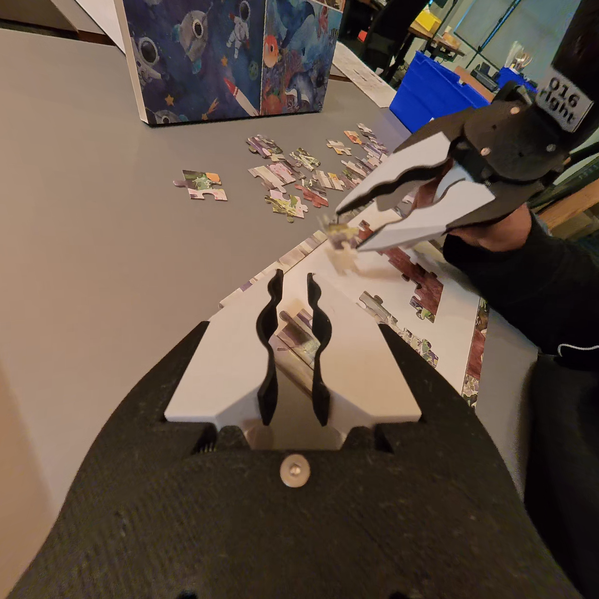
Depth reading at the spot at pixel 556,24? Answer: 390.7 centimetres
Give me the depth of the spot at pixel 206,242. Answer: 19.5 centimetres
Work out whether the spot at pixel 213,257 or the spot at pixel 158,149 is the more distant one. Answer: The spot at pixel 158,149
Tell me the distance from the camera to the spot at pixel 524,107. Answer: 18.9 centimetres
